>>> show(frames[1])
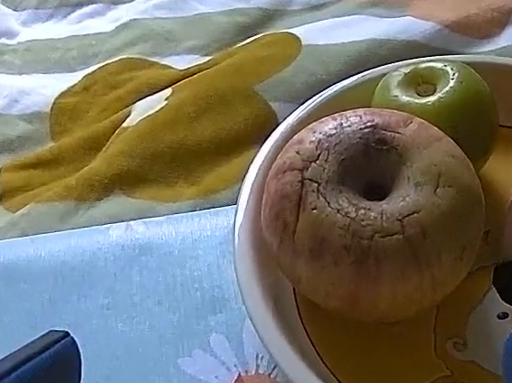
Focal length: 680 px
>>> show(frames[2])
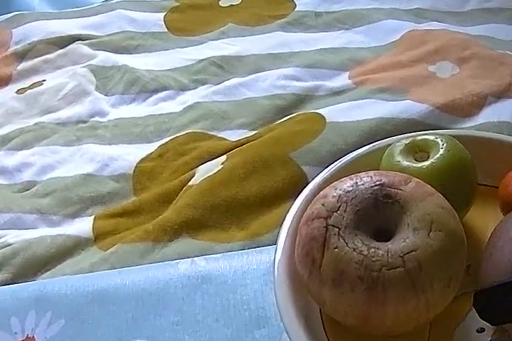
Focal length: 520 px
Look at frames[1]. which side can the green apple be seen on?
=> right
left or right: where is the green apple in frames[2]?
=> right
